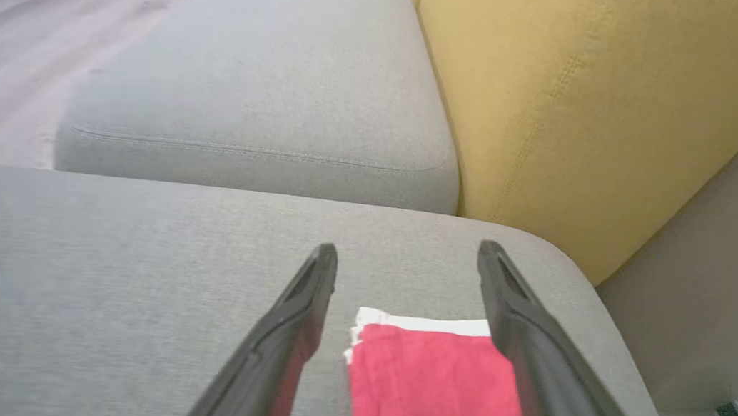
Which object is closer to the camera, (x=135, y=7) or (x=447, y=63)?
(x=447, y=63)

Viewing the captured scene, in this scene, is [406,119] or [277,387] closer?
[277,387]

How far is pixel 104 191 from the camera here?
33.9cm

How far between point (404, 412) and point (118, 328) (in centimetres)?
18.9

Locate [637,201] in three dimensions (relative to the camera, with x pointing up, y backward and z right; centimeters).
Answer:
(0.9, -45.0, 37.0)

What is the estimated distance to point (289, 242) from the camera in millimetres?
314

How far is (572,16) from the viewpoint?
0.356 m

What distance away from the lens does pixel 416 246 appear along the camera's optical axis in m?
0.337

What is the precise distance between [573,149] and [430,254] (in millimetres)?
232

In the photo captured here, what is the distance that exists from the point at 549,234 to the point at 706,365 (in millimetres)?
335

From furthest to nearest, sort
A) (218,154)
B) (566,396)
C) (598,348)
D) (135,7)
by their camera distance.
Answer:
(135,7) > (218,154) > (598,348) > (566,396)

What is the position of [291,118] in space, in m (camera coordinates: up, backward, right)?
(0.122, -0.500, -0.105)

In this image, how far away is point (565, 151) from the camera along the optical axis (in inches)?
16.16

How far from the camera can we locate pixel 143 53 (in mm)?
574

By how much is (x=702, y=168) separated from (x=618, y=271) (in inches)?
9.95

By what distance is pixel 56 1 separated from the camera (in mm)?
1594

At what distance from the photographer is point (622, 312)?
58.5 centimetres
